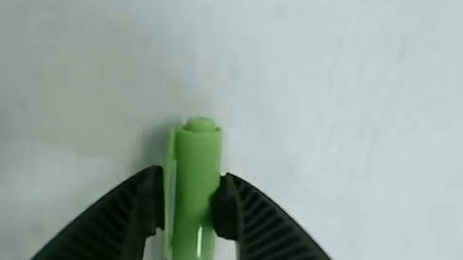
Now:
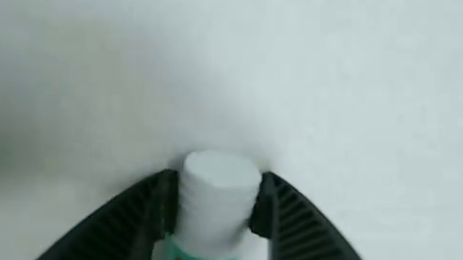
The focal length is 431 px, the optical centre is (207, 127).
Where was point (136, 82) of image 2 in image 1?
hidden
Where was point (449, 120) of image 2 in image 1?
out of view
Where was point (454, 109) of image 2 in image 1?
out of view
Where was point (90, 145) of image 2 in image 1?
out of view
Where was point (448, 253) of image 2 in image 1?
out of view
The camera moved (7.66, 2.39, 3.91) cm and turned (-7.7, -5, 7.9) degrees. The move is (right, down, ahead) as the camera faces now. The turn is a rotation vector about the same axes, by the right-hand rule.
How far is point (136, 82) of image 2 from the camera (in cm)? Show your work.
In image 1: hidden, so can't triangulate
Estimated depth ≈ 13.7 cm
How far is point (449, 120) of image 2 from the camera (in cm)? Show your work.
In image 1: out of view, so can't triangulate
Estimated depth ≈ 14.4 cm
